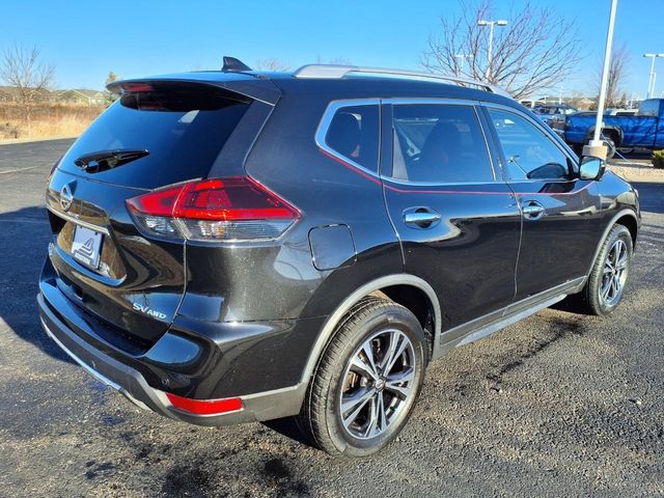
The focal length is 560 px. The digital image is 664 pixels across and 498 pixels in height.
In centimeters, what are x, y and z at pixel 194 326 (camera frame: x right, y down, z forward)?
(-53, 30, 213)

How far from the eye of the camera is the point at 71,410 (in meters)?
3.11

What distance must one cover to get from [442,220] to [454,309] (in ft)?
1.79

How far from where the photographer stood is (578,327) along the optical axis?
4.51 meters

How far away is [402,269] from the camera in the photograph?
266cm

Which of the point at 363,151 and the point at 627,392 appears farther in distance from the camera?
the point at 627,392

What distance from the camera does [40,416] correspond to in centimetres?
304

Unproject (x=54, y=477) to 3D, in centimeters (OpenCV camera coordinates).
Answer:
(-127, 105, 254)

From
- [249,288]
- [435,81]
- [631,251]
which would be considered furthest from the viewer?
[631,251]

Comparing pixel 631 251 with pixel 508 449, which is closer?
pixel 508 449

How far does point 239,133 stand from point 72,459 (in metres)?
1.77

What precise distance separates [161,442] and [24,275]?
3275mm

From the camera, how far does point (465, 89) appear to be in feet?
11.0

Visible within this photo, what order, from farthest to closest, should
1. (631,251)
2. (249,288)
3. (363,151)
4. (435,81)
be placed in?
(631,251) > (435,81) > (363,151) > (249,288)

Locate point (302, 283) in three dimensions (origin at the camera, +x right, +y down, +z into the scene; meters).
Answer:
(-0.12, 0.14, 2.27)

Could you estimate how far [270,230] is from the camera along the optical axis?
2197 mm

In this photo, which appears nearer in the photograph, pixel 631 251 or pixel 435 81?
pixel 435 81

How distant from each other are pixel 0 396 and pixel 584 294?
4.24 m

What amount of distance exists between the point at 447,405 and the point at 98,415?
1.98 m

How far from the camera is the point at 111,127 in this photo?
287 centimetres

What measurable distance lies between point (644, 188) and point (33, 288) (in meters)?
13.1

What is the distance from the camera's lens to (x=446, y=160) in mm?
3156

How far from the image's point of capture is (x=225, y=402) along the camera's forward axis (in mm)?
2236
